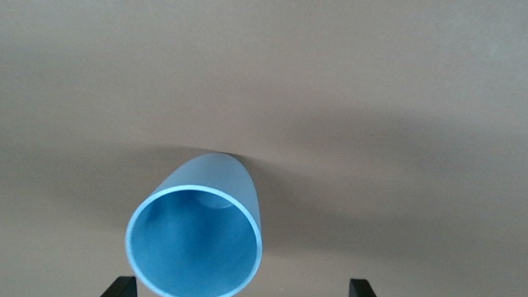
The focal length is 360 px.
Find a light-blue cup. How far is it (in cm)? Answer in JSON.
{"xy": [194, 235], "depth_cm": 27.7}
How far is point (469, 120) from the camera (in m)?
0.291
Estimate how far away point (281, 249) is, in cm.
32.6
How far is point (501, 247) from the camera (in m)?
0.326
